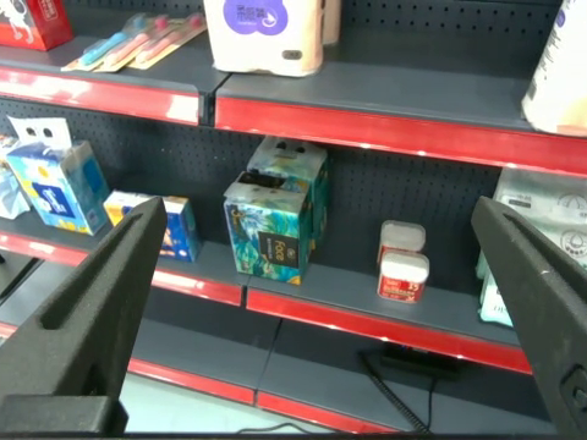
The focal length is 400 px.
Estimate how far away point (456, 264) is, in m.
0.802
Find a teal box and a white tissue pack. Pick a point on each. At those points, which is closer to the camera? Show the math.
Teal box: pixel (265, 199), depth ≈ 66.2 cm
White tissue pack: pixel (263, 31), depth ≈ 50.9 cm
Depths: 50.9 < 66.2
Closer to the camera: white tissue pack
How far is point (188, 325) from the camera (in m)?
1.067
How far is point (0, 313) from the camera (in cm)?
108.1
